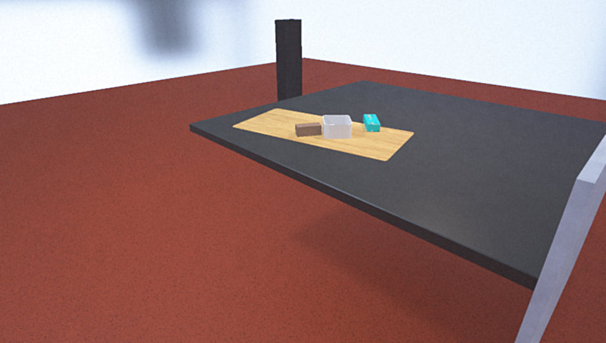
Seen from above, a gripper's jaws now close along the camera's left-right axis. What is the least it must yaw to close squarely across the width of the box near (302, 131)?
77°

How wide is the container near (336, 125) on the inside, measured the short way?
8.5 cm

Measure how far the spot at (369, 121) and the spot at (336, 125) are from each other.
15.2 cm

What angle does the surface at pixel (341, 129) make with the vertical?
0°

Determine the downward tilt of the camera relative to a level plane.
26°

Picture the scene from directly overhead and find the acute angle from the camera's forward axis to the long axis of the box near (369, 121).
2°

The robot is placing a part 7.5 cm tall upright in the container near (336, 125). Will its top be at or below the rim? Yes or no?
no

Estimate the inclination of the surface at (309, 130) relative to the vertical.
1°

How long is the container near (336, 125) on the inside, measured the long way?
10.0 cm

